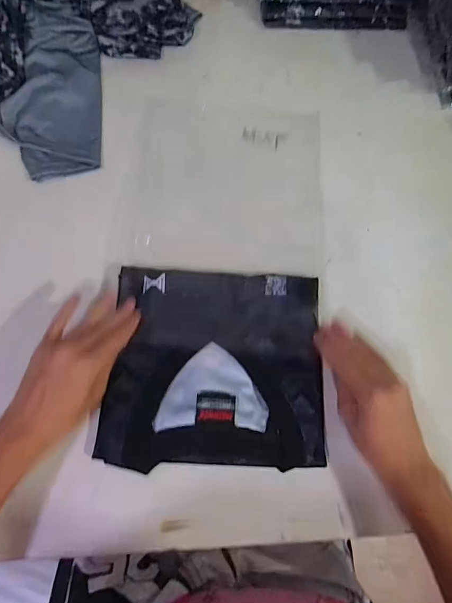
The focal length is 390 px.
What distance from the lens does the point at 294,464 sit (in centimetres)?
40.5

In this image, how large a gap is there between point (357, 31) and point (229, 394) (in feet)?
2.026

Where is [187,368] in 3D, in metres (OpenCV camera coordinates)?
(-0.042, 0.071, 0.427)

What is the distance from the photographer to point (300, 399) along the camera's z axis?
1.386 ft

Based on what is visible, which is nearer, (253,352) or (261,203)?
(253,352)

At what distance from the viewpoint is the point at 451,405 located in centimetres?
44.3

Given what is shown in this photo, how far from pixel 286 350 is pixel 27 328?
0.962 ft

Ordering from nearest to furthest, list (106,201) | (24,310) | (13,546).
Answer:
(13,546)
(24,310)
(106,201)

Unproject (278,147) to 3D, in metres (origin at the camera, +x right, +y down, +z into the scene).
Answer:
(0.073, -0.216, 0.532)

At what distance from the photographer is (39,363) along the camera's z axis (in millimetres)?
356

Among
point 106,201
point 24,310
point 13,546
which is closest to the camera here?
point 13,546

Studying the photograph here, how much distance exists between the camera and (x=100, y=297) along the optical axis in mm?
425

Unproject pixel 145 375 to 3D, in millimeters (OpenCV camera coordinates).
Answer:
(-86, 77, 416)

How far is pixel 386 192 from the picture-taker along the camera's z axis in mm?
530

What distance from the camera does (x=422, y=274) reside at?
1.633 ft

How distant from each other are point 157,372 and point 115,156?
299mm

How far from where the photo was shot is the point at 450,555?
346 mm

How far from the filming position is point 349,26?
2.009 ft

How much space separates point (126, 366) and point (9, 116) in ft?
1.252

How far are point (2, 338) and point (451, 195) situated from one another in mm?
601

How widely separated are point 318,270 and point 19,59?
1.646 ft

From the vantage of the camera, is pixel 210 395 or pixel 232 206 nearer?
pixel 210 395

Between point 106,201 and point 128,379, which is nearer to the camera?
point 128,379
